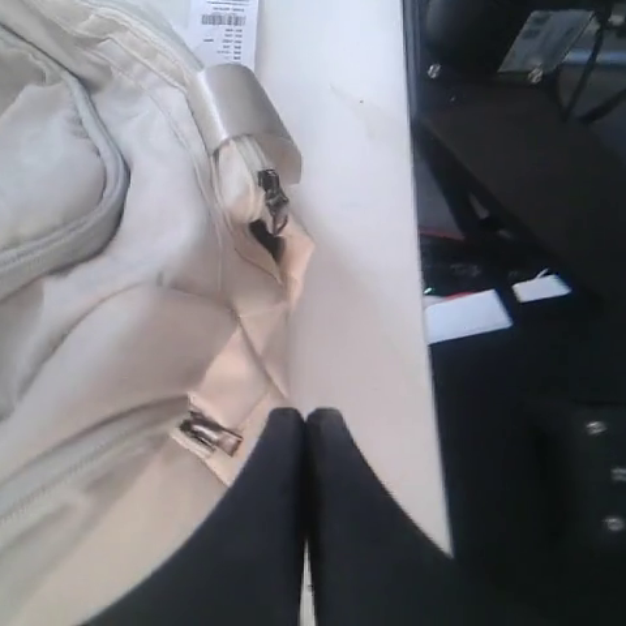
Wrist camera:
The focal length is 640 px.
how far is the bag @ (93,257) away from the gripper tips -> 8 inches
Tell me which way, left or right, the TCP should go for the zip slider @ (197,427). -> left
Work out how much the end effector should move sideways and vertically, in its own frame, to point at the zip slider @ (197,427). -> left by 2 inches, then down by 4 inches
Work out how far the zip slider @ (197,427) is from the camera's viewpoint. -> 12 inches
